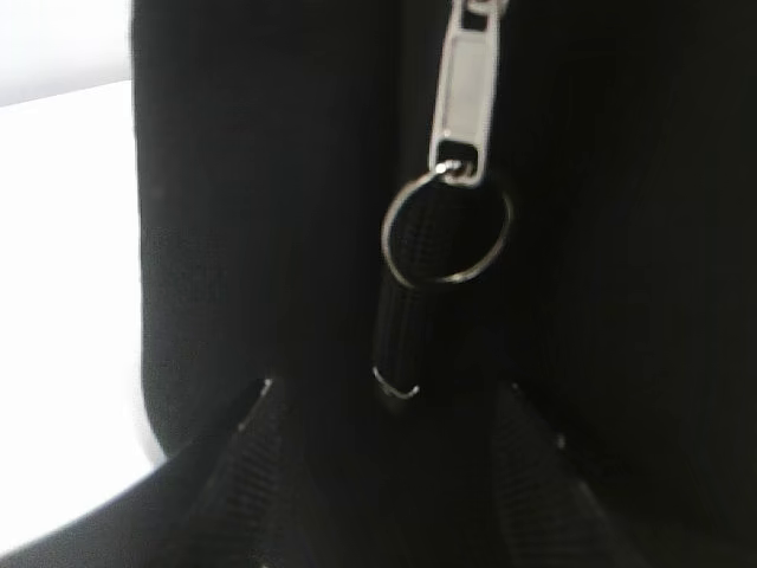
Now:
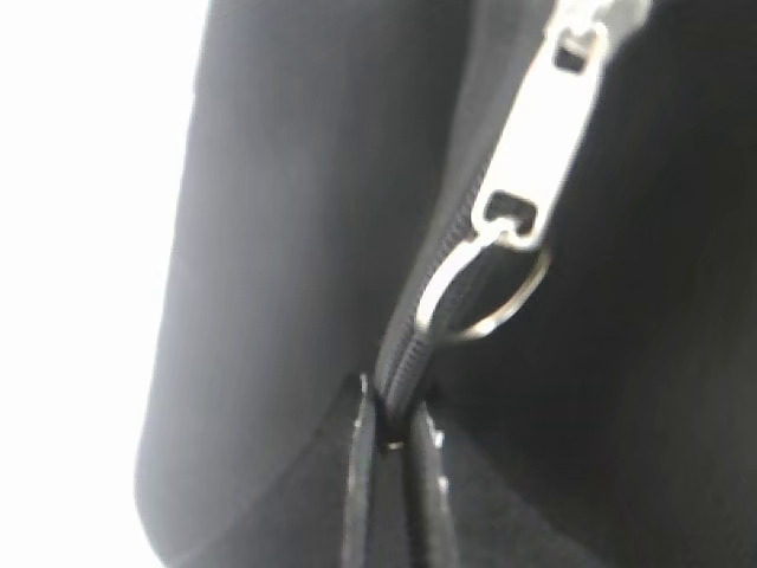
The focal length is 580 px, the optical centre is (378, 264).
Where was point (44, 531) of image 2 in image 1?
[65, 440]
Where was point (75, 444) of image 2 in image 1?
[93, 362]
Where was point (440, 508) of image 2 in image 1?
on the gripper
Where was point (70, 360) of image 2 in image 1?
[86, 289]
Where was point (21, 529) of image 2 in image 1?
[44, 439]
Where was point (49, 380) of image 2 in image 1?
[66, 308]
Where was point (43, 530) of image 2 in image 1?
[64, 439]
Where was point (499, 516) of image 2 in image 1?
on the gripper
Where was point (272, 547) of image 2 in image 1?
on the gripper
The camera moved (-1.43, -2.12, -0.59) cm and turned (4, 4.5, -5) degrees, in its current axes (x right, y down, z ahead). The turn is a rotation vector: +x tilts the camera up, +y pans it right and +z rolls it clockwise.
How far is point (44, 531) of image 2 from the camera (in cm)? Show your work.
Same point in image 1: (65, 440)
Lens distortion: small
Corrected for the turn = (65, 440) rotated by (-4, -4.5, 5) degrees = (-22, 463)
Parallax in y = 463 - 531 = -68 px
Pixels from centre = 463 - 264 = 199 px
Depth = (focal length · move down - pixels from centre · move ahead) / parallax = (580 · (-2.12) - 199 · (-0.59)) / (-68) = (-1229.6 - (-117.41)) / (-68) = -1112.19 / (-68) = 16.4 cm
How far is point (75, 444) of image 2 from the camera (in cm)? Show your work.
Same point in image 1: (93, 362)
Lens distortion: small
Corrected for the turn = (93, 362) rotated by (-4, -4.5, 5) degrees = (20, 381)
Parallax in y = 381 - 444 = -63 px
Pixels from centre = 381 - 264 = 117 px
Depth = (focal length · move down - pixels from centre · move ahead) / parallax = (580 · (-2.12) - 117 · (-0.59)) / (-63) = (-1229.6 - (-69.03)) / (-63) = -1160.57 / (-63) = 18.4 cm
